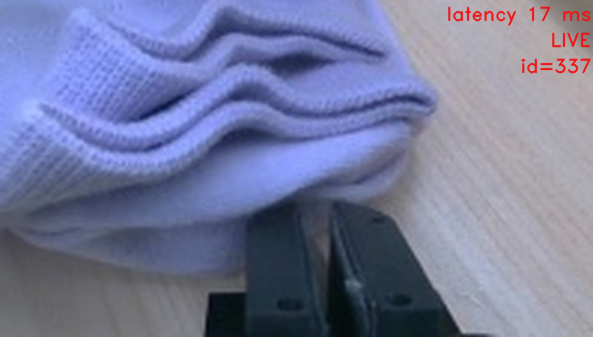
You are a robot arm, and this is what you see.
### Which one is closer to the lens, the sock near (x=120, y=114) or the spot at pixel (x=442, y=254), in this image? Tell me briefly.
the sock near (x=120, y=114)

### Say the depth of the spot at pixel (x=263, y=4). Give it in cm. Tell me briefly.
It's about 9.9 centimeters away.

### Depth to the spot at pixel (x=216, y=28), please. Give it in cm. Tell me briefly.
The spot at pixel (x=216, y=28) sits about 9.2 centimeters away.

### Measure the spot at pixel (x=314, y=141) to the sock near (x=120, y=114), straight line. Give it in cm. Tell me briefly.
Somewhere around 2.8 centimeters.

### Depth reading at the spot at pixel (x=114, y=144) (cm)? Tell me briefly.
Estimated at 7.9 centimeters.

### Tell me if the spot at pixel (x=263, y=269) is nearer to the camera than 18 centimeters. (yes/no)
yes

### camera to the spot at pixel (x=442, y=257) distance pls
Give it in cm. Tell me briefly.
Roughly 11.8 centimeters.

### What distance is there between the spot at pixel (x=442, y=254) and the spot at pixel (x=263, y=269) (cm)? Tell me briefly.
4.8 centimeters or so.

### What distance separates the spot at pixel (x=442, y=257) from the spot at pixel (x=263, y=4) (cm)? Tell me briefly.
Roughly 5.5 centimeters in a straight line.

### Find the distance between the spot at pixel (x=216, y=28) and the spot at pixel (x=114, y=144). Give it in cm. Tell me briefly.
Somewhere around 2.4 centimeters.

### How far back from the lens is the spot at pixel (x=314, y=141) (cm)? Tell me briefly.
The depth is 9.5 centimeters.

